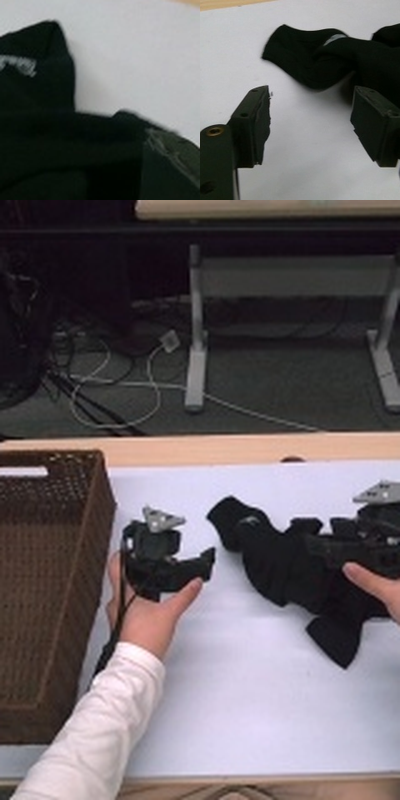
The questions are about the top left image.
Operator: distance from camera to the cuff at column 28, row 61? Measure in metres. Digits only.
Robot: 0.280
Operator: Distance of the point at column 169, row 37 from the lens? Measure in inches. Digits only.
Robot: 12.4
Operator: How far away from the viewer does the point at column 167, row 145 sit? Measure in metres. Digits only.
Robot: 0.097
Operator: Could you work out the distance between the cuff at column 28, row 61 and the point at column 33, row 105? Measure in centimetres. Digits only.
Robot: 4.1
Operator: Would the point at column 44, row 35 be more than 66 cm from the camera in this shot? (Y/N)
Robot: N
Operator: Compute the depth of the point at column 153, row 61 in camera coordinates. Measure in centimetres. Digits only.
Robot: 29.9
